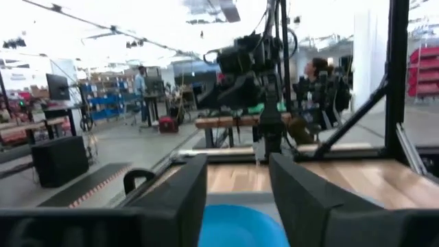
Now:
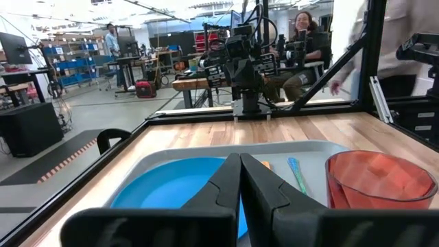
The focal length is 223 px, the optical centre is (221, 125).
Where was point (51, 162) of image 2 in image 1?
[75, 193]
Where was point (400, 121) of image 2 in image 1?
[434, 171]
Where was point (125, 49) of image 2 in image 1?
[152, 87]
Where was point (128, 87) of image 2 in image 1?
[152, 122]
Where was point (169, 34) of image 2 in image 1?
[193, 74]
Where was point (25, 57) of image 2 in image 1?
[65, 95]
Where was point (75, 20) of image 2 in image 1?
[110, 61]
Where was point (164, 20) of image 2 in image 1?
[190, 61]
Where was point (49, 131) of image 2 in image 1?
[77, 163]
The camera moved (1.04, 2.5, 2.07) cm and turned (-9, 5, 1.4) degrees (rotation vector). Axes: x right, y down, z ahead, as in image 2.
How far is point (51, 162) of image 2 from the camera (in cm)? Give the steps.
In image 1: (75, 193)
Lens distortion: small
Corrected for the turn = (75, 193) rotated by (9, -5, -1.4) degrees = (53, 163)
Disparity in x = 53 − 51 = 2 px, too small to triangulate
Depth by eye ≈ 251.8 cm
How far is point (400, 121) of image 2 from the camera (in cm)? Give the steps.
In image 1: (434, 171)
Lens distortion: small
Corrected for the turn = (434, 171) rotated by (9, -5, -1.4) degrees = (397, 129)
Disparity in y = 129 − 121 = 8 px, too small to triangulate
Depth by eye ≈ 70.0 cm
